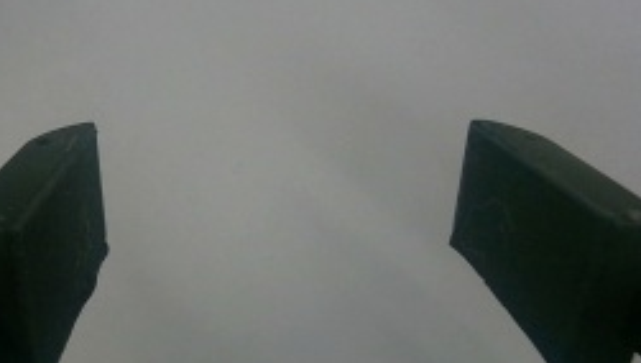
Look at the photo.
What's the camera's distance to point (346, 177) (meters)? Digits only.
0.189
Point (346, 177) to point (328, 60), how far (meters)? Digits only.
0.046
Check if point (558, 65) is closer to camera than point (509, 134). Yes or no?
no
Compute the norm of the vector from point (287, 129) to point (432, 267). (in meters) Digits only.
0.068
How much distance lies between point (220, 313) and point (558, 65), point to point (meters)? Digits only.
0.136
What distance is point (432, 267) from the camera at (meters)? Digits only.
0.175
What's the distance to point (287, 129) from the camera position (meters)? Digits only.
0.198
